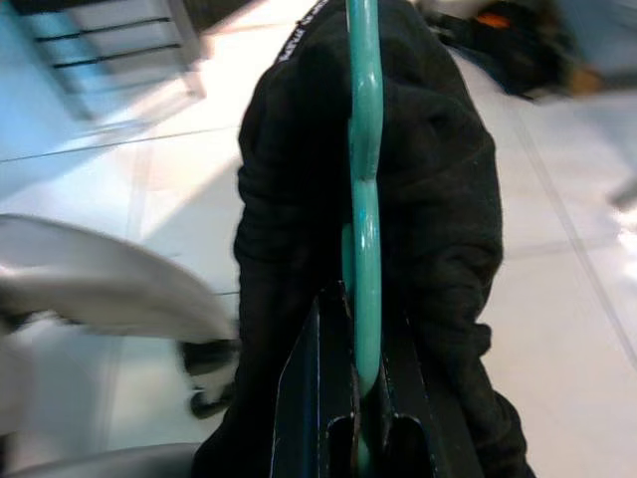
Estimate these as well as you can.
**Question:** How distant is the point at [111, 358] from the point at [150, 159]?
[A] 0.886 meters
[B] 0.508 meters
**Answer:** [B] 0.508 meters

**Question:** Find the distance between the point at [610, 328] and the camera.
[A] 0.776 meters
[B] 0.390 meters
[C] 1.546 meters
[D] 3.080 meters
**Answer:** [A] 0.776 meters

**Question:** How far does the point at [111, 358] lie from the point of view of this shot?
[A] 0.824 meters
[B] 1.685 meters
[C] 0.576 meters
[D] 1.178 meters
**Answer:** [A] 0.824 meters

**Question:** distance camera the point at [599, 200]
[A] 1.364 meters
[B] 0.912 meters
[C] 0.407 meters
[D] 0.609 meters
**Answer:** [B] 0.912 meters

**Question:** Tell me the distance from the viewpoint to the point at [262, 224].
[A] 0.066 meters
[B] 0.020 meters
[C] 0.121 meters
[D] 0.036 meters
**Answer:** [C] 0.121 meters

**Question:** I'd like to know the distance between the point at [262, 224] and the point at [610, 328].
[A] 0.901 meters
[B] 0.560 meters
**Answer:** [A] 0.901 meters

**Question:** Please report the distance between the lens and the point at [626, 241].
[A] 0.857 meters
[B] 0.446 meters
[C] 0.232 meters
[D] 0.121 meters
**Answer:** [A] 0.857 meters

